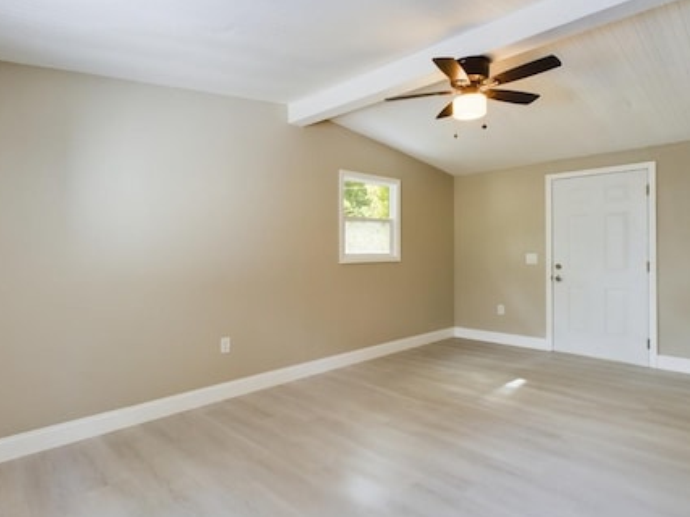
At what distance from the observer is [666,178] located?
482 centimetres

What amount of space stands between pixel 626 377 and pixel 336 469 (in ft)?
11.0

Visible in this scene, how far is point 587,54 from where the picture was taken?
10.6 feet

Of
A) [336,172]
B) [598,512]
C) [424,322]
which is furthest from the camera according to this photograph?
[424,322]

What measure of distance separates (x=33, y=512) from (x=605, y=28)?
4261 millimetres

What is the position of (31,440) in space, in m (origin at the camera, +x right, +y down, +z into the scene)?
(-2.05, 1.18, 2.94)

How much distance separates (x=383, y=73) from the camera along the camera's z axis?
11.2ft

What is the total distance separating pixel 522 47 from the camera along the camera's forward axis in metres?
2.76

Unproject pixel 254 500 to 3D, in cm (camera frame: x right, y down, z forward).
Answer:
(-48, 125, 242)

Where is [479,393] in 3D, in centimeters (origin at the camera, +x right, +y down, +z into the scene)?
(117, 117, 414)

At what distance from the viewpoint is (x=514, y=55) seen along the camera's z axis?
3.01 metres

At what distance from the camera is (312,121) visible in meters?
4.28

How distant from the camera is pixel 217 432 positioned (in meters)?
3.27

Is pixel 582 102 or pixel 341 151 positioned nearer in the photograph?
pixel 582 102

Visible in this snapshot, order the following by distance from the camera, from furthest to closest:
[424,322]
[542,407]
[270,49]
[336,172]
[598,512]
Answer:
[424,322], [336,172], [542,407], [270,49], [598,512]

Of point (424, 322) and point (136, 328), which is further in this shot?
point (424, 322)

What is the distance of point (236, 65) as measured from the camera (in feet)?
10.6

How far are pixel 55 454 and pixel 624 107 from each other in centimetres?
510

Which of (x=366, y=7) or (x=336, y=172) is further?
(x=336, y=172)

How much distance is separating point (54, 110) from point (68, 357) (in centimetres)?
170

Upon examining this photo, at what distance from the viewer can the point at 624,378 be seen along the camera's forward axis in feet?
15.0

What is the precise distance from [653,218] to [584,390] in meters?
2.03

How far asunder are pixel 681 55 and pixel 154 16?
338cm
